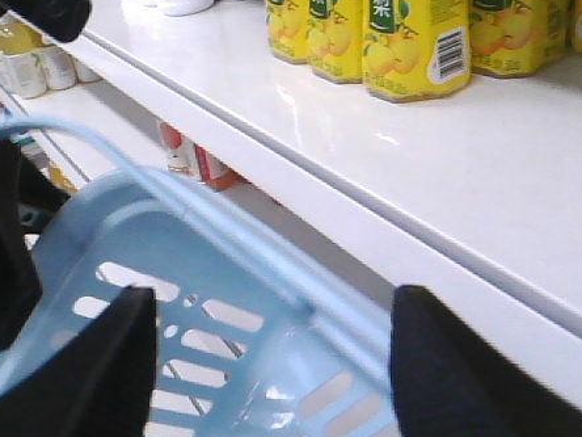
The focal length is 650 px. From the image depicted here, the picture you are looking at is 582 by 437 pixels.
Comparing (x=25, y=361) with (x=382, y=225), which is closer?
(x=25, y=361)

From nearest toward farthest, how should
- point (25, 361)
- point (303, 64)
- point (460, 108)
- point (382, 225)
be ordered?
point (25, 361)
point (382, 225)
point (460, 108)
point (303, 64)

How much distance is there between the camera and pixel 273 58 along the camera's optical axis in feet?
1.748

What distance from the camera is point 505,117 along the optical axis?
0.386 m

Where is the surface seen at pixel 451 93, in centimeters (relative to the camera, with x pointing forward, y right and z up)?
(42.1, 10.4, 8.1)

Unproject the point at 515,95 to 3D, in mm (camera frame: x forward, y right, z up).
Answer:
(409, 141, 78)

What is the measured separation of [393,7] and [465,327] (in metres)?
0.318

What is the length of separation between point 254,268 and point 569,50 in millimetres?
356

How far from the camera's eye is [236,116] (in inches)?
17.44

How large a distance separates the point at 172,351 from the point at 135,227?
0.091 m

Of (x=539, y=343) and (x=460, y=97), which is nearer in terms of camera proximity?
(x=539, y=343)

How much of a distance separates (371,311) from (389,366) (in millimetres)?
57

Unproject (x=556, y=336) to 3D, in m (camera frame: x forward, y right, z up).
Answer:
(0.249, 0.098, -0.043)

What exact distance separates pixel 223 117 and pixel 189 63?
130 millimetres

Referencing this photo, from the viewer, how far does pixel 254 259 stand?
0.632 feet

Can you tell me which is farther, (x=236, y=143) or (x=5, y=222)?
(x=236, y=143)

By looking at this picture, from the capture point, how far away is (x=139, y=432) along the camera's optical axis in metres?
0.108

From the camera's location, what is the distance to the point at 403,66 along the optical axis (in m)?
0.399

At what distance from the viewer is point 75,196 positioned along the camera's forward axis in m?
0.245

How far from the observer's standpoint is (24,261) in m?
0.186

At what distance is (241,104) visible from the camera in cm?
45.8

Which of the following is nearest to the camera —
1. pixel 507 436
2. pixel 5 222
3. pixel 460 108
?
pixel 507 436
